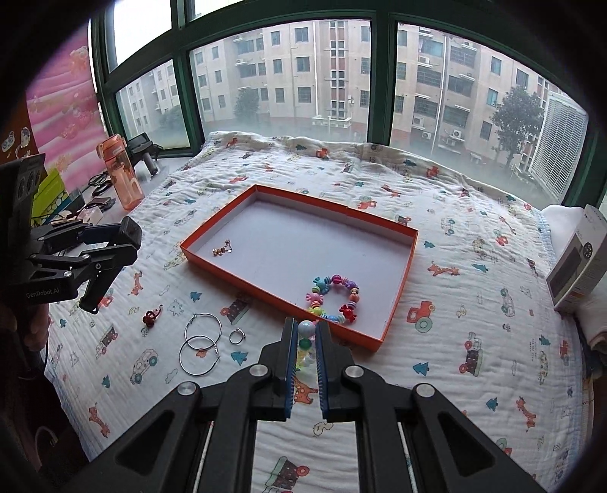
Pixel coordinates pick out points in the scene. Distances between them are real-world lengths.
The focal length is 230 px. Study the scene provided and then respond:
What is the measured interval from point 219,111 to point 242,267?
0.606 m

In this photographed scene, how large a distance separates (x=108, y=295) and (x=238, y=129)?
60.5cm

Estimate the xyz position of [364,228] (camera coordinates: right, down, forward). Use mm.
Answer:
(94, -54, 357)

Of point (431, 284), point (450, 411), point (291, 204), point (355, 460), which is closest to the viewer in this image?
point (450, 411)

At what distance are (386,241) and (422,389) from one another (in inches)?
11.71

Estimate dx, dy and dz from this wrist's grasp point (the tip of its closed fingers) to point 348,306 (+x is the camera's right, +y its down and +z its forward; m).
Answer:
(0.047, 0.013, 0.125)

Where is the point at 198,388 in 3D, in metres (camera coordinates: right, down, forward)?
(-0.038, 0.045, 0.068)

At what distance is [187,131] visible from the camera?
2.131ft

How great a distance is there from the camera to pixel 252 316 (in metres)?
0.264

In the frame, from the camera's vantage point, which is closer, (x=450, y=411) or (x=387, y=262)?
(x=450, y=411)

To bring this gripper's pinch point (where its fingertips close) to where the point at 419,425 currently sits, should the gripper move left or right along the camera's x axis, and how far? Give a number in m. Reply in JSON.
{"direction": "right", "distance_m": 0.035}

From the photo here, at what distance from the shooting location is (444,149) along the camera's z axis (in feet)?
1.481

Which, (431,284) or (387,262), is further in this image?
(387,262)

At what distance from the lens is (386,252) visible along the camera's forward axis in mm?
324

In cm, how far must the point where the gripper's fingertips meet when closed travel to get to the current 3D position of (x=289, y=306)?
11.6

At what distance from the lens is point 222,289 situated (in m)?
0.291

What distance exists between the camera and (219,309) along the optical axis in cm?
27.1

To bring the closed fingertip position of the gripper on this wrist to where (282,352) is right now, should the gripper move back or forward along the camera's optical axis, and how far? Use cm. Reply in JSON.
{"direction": "back", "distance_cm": 3.7}

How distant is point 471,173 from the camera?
0.453m

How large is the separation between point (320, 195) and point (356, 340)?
29.2cm

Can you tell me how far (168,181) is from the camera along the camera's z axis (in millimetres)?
530

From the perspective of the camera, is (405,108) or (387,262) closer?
(387,262)

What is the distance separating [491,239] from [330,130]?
0.465m

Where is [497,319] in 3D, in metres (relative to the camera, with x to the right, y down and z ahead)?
(0.264, 0.077, 0.231)

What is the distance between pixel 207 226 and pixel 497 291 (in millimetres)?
467

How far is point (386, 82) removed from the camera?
0.372m

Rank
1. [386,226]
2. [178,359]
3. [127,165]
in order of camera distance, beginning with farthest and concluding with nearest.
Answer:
[127,165]
[386,226]
[178,359]
